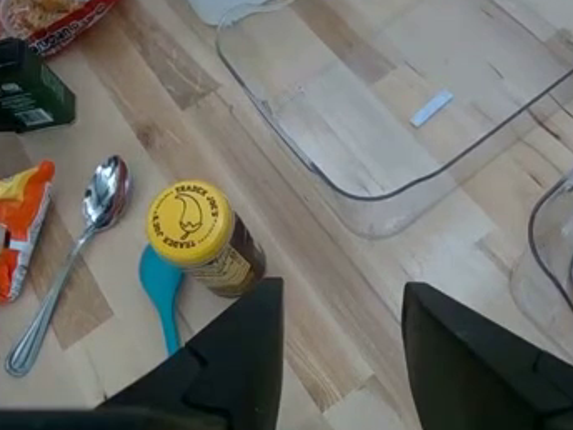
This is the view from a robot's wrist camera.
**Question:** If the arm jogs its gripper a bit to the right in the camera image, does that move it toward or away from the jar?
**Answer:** Away from.

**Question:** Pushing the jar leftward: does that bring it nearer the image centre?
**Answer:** No.

